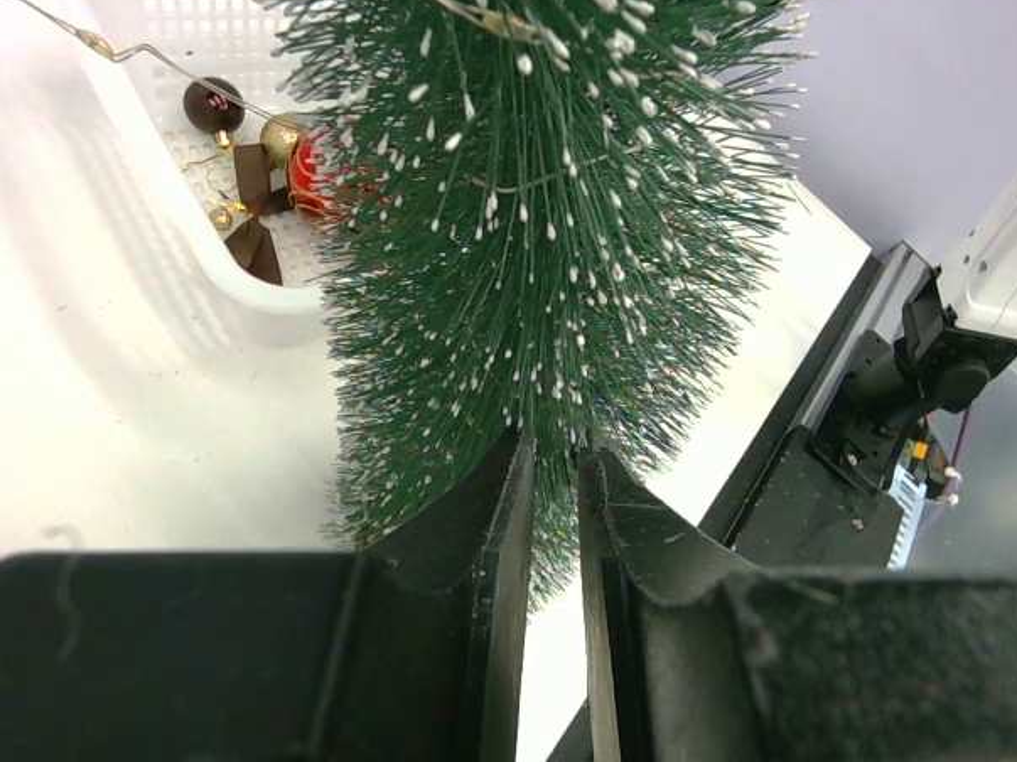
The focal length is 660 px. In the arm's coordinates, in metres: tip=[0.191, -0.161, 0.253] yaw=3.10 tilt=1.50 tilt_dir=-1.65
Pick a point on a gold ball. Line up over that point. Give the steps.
Gold ball: at (282, 130)
Spot straight below the gripper: (366, 652)
Error right in the picture: about -0.114 m
Error up in the picture: about 0.303 m
Picture right, in the arm's axes = (cos(yaw), sin(yaw)) = (cos(3.10), sin(3.10)) = (-0.999, 0.042)
Picture up, in the arm's axes = (-sin(yaw), cos(yaw)) = (-0.042, -0.999)
Move = error right * picture right + error up * picture up = -0.114 * (-0.999, 0.042) + 0.303 * (-0.042, -0.999) = (0.101, -0.307) m
New position = tip + move = (0.191, -0.161) + (0.101, -0.307) = (0.292, -0.468) m
Distance to move = sqrt(0.101^2 + (-0.307)^2) = 0.323 m
Lined up already (within 0.02 m)? 0.323 >= 0.02, so no
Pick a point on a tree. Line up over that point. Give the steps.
Tree: at (552, 113)
Spot straight below the gripper: (366, 652)
Error right in the picture: about -0.024 m (measured parallel to the ground, though from here the point appears right of the landing spot)
Error up in the picture: about 0.033 m
Picture right, in the arm's axes = (cos(yaw), sin(yaw)) = (cos(3.10), sin(3.10)) = (-0.999, 0.042)
Picture up, in the arm's axes = (-sin(yaw), cos(yaw)) = (-0.042, -0.999)
Move = error right * picture right + error up * picture up = -0.024 * (-0.999, 0.042) + 0.033 * (-0.042, -0.999) = (0.023, -0.034) m
New position = tip + move = (0.191, -0.161) + (0.023, -0.034) = (0.214, -0.195) m
Distance to move = sqrt(0.023^2 + (-0.034)^2) = 0.041 m
Lined up already (within 0.02 m)? 0.041 >= 0.02, so no
